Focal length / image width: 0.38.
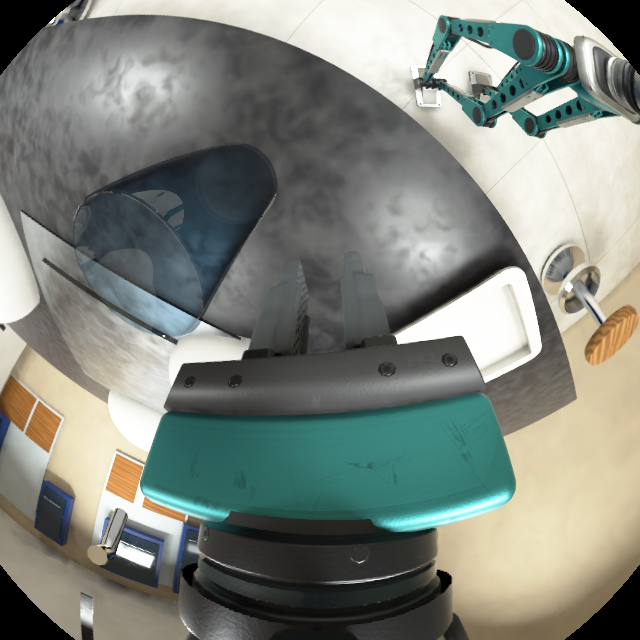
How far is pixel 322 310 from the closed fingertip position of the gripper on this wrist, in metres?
0.20

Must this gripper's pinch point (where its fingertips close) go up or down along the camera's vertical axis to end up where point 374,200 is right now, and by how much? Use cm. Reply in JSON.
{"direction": "up", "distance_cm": 9.5}

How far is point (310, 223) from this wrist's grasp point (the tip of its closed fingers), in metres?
0.13

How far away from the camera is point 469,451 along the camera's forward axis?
1.53 inches

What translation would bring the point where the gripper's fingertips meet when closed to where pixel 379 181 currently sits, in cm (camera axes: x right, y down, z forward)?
(5.6, -11.0, 5.9)

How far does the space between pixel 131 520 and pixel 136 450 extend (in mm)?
1016

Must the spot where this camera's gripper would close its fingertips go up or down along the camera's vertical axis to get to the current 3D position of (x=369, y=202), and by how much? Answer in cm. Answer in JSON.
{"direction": "up", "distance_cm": 9.3}

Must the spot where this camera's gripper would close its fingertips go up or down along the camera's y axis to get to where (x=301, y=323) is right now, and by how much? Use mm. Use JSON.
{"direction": "down", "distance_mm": 30}

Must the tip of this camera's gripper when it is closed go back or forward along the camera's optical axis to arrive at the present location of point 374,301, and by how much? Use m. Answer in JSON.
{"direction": "back", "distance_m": 0.052}

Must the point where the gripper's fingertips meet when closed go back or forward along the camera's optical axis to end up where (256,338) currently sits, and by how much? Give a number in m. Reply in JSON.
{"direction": "back", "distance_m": 0.057}

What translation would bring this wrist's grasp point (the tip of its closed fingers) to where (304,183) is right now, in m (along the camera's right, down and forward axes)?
(-0.019, -0.110, 0.069)

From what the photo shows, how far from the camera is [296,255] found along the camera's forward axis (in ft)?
0.93

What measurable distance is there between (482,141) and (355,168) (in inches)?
45.12

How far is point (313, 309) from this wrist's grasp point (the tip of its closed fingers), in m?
0.20

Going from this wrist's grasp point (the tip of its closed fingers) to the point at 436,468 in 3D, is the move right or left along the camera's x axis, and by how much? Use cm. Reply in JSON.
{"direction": "right", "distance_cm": 2.0}

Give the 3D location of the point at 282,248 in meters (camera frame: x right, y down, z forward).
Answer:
(-0.045, -0.085, 0.279)

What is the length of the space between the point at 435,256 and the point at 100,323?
0.69 metres

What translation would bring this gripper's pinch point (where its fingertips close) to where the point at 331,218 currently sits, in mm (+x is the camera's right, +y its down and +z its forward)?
(9, -81, 95)

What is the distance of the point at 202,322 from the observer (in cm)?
38.1

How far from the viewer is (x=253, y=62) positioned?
0.12m
